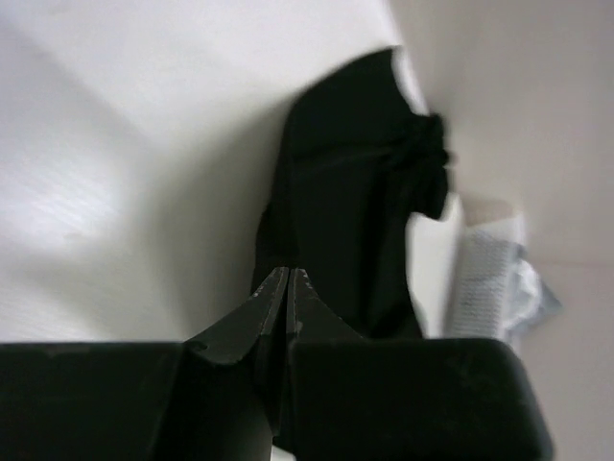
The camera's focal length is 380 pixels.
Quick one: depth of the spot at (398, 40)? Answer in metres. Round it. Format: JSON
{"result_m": 0.50}
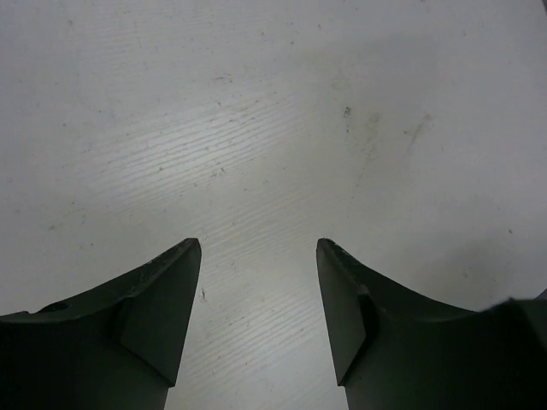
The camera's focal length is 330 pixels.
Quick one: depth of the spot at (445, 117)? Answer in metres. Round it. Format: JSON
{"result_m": 0.35}
